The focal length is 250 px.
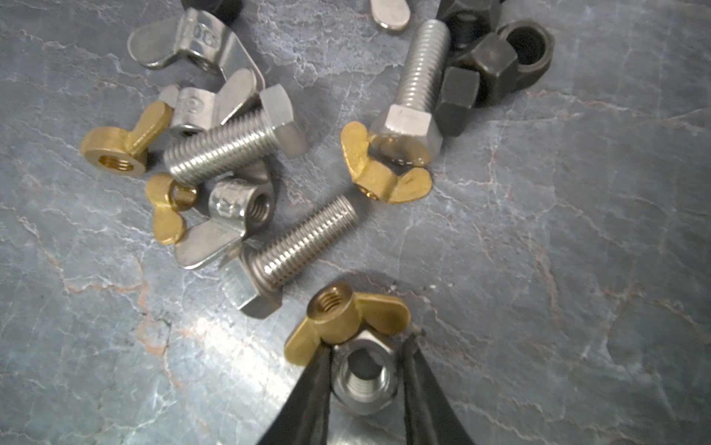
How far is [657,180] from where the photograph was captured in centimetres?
9.7

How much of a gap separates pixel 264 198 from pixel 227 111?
34 mm

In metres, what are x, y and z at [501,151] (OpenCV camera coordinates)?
(0.056, -0.024, 0.103)

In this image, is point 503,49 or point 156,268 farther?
point 156,268

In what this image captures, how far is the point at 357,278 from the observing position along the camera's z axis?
0.102 metres

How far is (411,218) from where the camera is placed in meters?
0.103

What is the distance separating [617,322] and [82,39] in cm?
26.6

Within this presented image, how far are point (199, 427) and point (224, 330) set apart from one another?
0.037 meters

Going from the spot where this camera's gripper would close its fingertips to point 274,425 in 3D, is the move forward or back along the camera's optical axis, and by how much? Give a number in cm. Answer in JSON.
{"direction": "back", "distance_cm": 3.5}

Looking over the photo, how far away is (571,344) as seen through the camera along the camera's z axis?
0.094 metres

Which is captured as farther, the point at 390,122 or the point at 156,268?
the point at 156,268

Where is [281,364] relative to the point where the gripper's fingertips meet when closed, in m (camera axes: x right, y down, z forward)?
(-0.033, 0.007, 0.008)

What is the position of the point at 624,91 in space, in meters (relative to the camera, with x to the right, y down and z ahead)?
(0.105, -0.046, 0.101)

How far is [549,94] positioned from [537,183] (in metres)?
0.035

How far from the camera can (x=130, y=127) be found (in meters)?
0.118

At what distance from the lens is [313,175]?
0.355 ft

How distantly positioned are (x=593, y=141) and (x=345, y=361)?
4.93 inches

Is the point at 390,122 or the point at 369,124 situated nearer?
the point at 390,122

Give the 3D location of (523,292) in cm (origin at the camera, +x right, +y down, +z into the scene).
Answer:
(6.1, 2.8, 9.7)

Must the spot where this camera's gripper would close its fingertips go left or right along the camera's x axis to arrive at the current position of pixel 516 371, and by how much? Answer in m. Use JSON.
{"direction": "right", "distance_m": 0.058}

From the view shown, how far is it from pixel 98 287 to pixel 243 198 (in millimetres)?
86

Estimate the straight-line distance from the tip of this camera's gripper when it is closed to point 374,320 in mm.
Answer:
15

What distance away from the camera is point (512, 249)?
0.099 metres

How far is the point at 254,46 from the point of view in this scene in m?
0.117

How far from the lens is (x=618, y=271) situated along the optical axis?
0.095 meters
